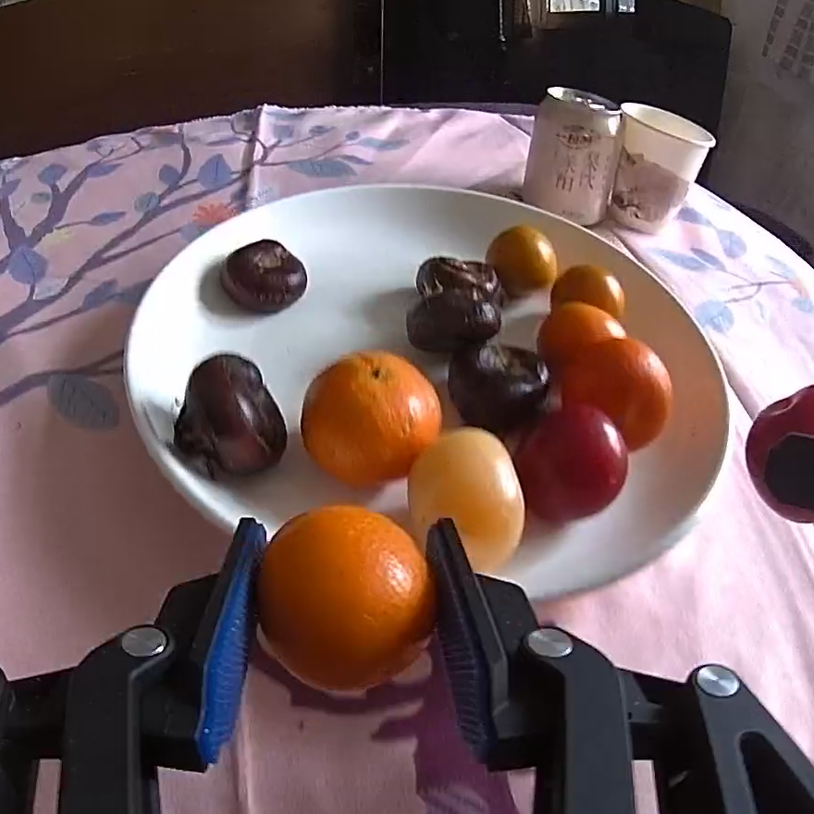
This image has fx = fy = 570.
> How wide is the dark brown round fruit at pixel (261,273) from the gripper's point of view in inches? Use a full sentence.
A gripper closing on the dark brown round fruit at pixel (261,273) needs an opening of about 1.5 in.
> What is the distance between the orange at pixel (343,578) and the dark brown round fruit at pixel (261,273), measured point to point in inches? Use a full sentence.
The 3D distance between the orange at pixel (343,578) and the dark brown round fruit at pixel (261,273) comes to 7.5 in.
